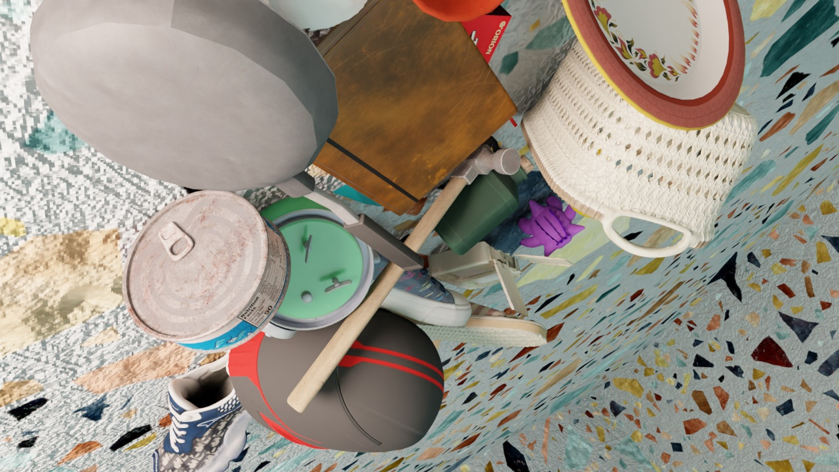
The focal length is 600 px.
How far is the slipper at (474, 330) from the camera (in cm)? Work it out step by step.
Edges: (413, 321), (547, 340)
True span across the line of sight ≈ 19.4 cm
Span in the image = √((547 - 413)² + (340 - 321)²) = 135 px
Depth = focal length · true span / span in the image = 600 · 19.4 / 135 = 86.2 cm
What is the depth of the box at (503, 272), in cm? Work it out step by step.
Edges: (428, 257), (571, 264)
True span across the line of sight ≈ 20.7 cm
Span in the image = √((571 - 428)² + (264 - 257)²) = 143 px
Depth = focal length · true span / span in the image = 600 · 20.7 / 143 = 86.9 cm
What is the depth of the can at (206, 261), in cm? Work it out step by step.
Edges: (123, 273), (289, 273)
True span across the line of sight ≈ 13.8 cm
Span in the image = 289 - 123 = 166 px
Depth = focal length · true span / span in the image = 600 · 13.8 / 166 = 49.9 cm
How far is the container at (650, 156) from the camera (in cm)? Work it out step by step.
Edges: (526, 112), (727, 197)
True span across the line of sight ≈ 22.3 cm
Span in the image = √((727 - 526)² + (197 - 112)²) = 218 px
Depth = focal length · true span / span in the image = 600 · 22.3 / 218 = 61.4 cm
